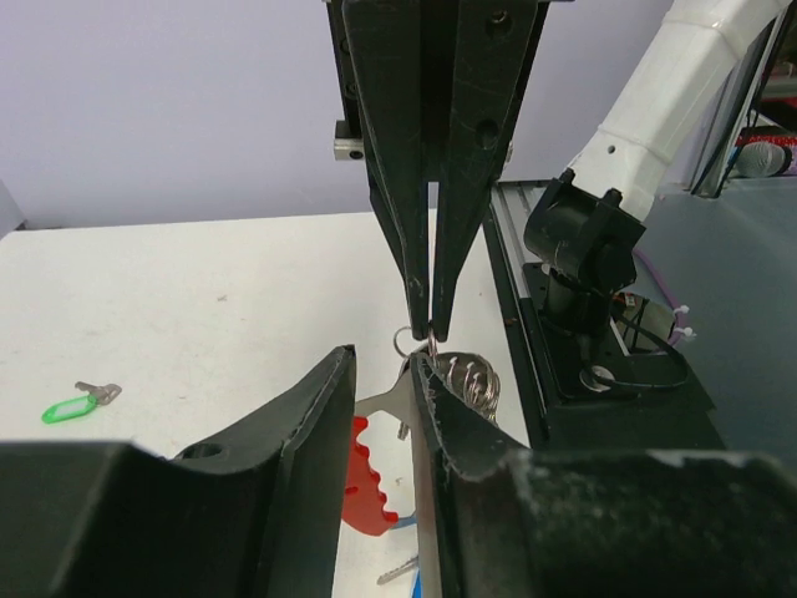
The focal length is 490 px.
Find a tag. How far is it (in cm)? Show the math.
Location: (76, 408)
Edges: (41, 416), (96, 402)
Apparent size = √((96 - 41)² + (416 - 402)²) = 57 px
Actual size ≈ 5.1 cm
Distance from the camera = focal length · actual size / apparent size = 490 · 5.1 / 57 = 43.8 cm
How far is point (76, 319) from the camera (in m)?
0.56
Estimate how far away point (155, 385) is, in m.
0.47
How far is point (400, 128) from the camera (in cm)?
16.1
